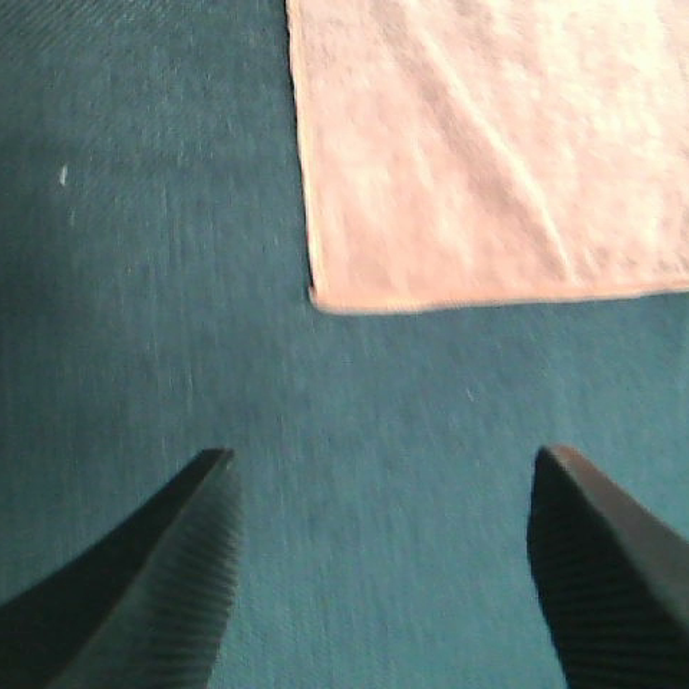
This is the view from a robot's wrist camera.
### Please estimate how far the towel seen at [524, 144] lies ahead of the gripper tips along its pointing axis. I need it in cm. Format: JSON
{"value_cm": 22.7}

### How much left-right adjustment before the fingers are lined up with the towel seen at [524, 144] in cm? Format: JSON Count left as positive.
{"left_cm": -6.7}

